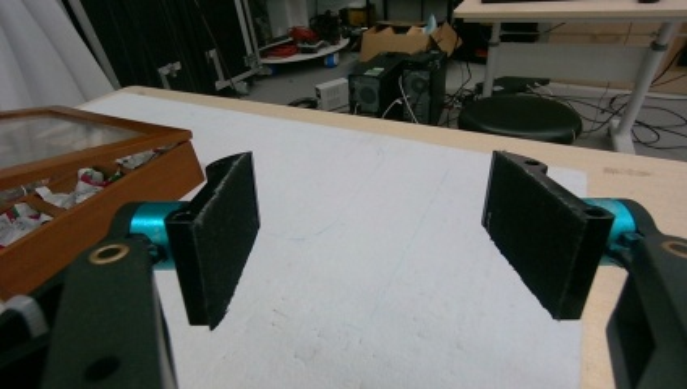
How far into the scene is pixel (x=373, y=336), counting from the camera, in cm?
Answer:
Approx. 22.5cm.
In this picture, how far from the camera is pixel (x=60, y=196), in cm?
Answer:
Approx. 30.9cm.
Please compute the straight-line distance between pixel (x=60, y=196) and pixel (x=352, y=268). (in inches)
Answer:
Approx. 10.4in.
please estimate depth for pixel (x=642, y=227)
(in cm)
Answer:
Approx. 7.7cm.
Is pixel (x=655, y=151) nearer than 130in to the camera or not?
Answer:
Yes.
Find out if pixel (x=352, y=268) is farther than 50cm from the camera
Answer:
No.
